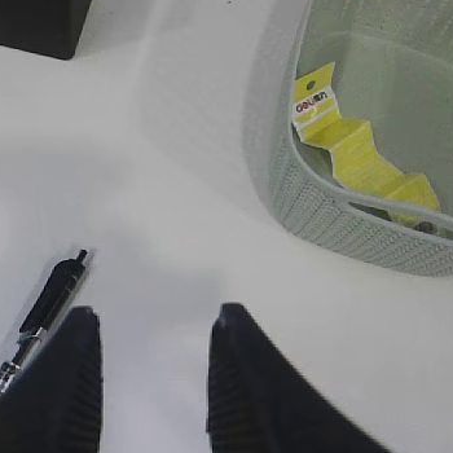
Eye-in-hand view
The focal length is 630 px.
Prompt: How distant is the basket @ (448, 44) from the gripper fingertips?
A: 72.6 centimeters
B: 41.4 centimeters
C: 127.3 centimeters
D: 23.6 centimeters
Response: B: 41.4 centimeters

